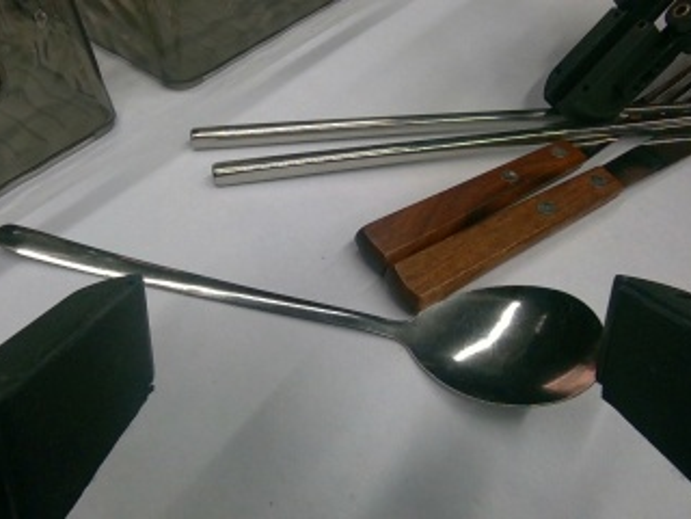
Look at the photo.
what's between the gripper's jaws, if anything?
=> the bowl of a shiny metal spoon is between the jaws, near the right one.
Let me know the depth of point column 150, row 40. Report lengths in cm. Round it.
=> roughly 19cm
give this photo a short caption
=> metal and wood-handled utensils on a white table
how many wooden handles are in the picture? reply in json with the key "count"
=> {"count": 2}
